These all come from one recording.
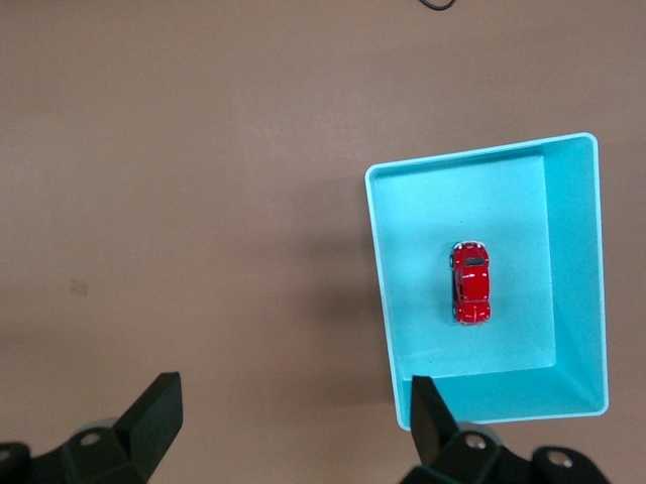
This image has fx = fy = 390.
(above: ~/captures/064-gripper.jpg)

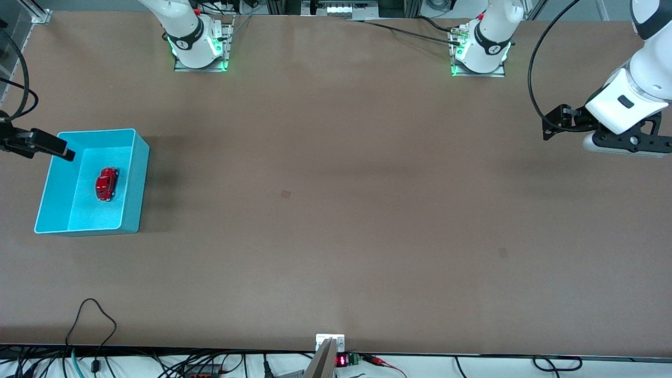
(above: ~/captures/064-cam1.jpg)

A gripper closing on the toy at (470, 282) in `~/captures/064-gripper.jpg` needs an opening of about 0.046 metres.
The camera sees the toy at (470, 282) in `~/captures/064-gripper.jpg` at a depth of 0.495 metres.
